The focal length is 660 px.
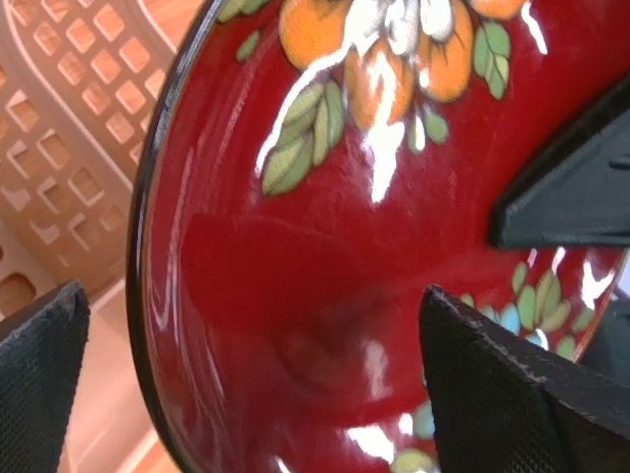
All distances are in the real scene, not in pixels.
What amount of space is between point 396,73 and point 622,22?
69 mm

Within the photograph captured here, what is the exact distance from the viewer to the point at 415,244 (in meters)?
0.163

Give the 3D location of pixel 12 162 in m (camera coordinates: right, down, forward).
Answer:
(-0.135, -0.033, 0.284)

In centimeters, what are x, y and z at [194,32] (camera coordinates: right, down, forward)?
(-2.0, -3.4, 10.7)

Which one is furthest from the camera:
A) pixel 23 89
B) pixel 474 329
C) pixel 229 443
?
pixel 23 89

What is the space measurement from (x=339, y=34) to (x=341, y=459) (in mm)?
92

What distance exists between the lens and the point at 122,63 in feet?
1.092

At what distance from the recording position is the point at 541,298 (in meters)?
0.193

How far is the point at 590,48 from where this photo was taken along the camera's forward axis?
0.569ft

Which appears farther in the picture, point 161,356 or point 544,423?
point 161,356

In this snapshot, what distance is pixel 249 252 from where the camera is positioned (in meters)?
0.132

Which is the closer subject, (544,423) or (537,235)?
(544,423)

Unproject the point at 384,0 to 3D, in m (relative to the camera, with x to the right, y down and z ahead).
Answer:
(0.014, -0.048, 0.137)

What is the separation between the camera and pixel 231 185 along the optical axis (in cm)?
12.4

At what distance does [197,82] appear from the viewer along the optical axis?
0.110 m

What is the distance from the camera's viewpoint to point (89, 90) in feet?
1.166

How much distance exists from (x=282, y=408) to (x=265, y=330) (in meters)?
0.018

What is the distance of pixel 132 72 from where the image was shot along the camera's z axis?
0.333 meters

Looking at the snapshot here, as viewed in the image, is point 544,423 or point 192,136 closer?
point 544,423

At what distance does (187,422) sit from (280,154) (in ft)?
0.177

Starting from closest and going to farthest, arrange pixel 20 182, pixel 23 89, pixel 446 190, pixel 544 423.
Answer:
pixel 544 423, pixel 446 190, pixel 23 89, pixel 20 182

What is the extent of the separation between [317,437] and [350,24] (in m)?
0.088

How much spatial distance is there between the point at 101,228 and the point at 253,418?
0.171 m
